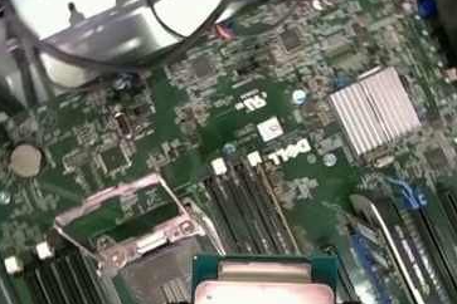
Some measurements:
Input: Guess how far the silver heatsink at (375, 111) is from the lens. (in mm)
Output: 306
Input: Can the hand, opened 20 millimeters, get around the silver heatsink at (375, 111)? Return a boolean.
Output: false
